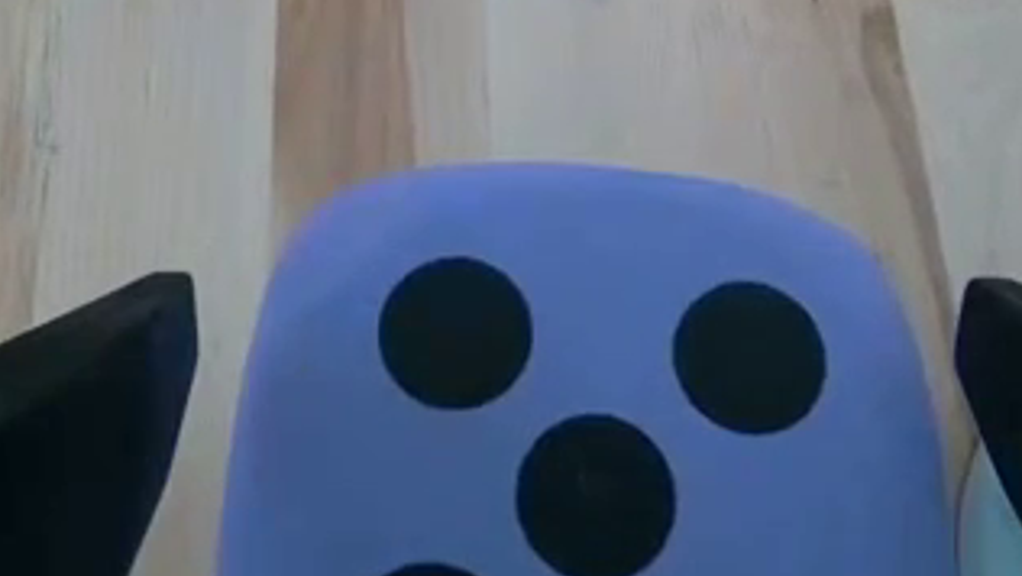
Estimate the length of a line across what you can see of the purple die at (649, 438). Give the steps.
Real size ≈ 7.8 cm
Edges: (233, 441), (934, 437)
Size in the image = √((934 - 233)² + (441 - 437)²) = 701 px
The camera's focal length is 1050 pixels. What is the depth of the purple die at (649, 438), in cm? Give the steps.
Distance = focal length · real size / size in the image = 1050 · 7.8 / 701 = 11.7 cm
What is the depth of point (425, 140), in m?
0.212
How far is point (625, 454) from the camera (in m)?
0.113
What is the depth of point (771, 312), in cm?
11.9
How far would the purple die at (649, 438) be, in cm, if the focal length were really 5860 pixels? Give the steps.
Distance = focal length · real size / size in the image = 5860 · 7.8 / 701 = 65.2 cm
